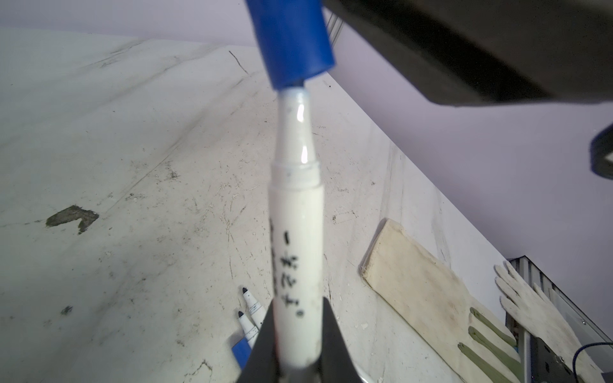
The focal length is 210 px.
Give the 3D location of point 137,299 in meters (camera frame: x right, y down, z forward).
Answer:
(-0.136, 0.087, 0.179)

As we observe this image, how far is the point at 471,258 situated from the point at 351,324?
12.60 inches

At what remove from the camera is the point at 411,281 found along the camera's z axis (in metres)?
0.31

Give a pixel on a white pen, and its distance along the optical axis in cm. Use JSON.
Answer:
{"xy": [296, 232], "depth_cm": 5.4}

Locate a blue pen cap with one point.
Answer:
(292, 40)

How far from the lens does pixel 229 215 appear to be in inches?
9.97

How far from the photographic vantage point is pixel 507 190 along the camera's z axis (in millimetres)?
483

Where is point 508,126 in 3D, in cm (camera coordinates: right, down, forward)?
(43.3, -12.2, 45.0)

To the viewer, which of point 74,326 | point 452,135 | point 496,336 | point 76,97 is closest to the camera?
point 74,326

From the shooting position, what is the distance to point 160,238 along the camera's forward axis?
210mm

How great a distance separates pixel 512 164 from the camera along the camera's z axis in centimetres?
46.5

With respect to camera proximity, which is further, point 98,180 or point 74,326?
point 98,180

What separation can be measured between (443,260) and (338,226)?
21.3cm

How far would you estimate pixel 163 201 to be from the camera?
0.23 m

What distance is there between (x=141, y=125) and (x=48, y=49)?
147 millimetres

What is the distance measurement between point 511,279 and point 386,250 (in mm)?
323

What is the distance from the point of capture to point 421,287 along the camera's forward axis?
1.023ft

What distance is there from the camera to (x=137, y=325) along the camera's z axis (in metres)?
0.17

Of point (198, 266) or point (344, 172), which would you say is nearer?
point (198, 266)
